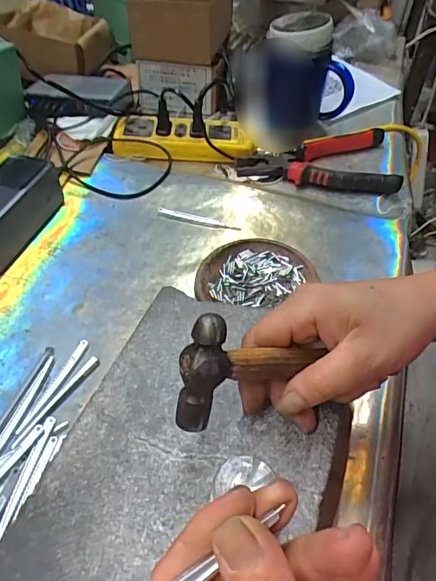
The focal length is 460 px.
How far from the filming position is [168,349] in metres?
0.320

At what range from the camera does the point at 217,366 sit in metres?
0.239

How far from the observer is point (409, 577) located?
0.312 metres

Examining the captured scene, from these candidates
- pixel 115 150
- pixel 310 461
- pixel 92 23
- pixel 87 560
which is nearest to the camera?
pixel 87 560

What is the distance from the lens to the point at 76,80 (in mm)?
621

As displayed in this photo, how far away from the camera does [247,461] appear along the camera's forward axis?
0.252 metres

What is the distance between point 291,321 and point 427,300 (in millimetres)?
81

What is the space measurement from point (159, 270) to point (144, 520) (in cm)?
24.5

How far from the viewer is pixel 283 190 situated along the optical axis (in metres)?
0.548

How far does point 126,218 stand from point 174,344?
0.724 ft

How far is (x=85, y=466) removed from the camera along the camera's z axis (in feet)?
0.875

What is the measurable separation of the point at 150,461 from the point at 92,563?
5.8 centimetres

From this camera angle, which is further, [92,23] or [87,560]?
[92,23]

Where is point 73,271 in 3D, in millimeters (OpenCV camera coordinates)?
(-139, -18, 442)

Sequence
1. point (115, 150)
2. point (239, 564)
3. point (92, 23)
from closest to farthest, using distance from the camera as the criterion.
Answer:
point (239, 564) < point (115, 150) < point (92, 23)

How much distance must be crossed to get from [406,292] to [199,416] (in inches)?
5.50

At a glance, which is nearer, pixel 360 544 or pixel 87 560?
pixel 360 544

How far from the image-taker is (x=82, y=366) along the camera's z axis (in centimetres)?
37.1

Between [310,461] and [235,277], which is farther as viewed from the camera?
[235,277]

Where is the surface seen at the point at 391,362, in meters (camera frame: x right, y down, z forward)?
(0.097, 0.040, 0.256)

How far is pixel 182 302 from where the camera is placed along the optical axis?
0.347 meters

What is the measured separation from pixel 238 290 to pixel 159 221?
0.131 meters

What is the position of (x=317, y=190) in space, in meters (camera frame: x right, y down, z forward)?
(0.120, -0.121, 0.554)
